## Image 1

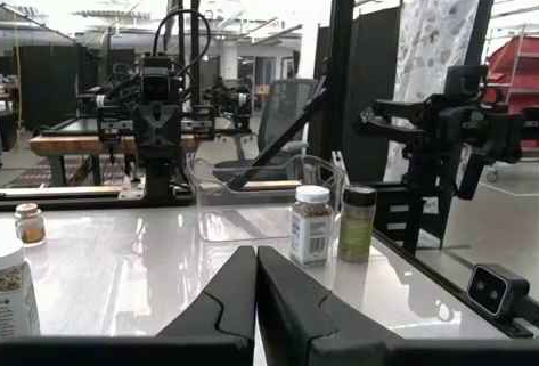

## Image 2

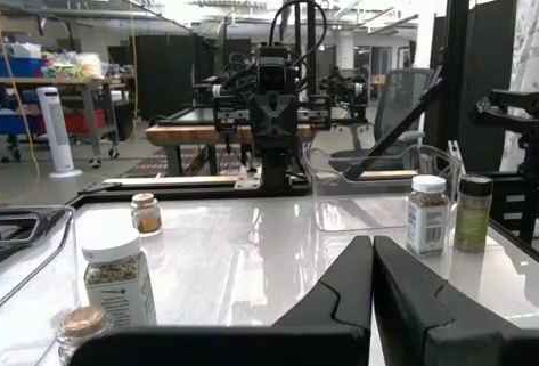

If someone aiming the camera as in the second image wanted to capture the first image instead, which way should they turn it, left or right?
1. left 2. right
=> 2
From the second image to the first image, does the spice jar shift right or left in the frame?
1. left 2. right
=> 1
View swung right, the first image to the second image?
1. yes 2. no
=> 2
